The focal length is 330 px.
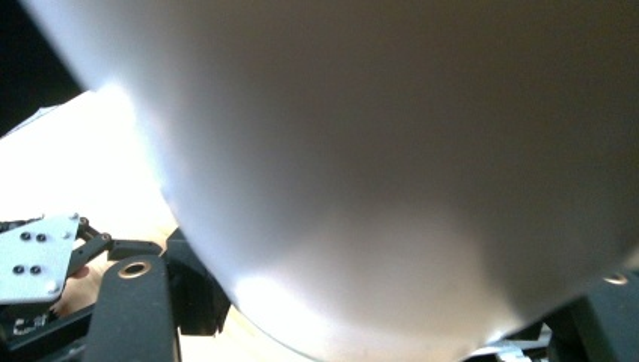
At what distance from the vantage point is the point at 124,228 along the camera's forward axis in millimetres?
324

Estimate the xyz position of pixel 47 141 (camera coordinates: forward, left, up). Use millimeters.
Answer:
(405, 339, 49)

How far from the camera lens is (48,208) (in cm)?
34.4

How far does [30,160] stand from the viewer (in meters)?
0.382

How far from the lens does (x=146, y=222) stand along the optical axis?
0.327 m

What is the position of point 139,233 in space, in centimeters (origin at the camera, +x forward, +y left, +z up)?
(32.0, 17.6, -5.1)

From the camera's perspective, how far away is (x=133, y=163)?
37.5 centimetres

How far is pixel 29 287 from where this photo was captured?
0.241 m

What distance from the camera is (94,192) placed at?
0.353 meters

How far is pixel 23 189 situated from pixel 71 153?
61 mm

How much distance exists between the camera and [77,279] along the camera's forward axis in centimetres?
29.4
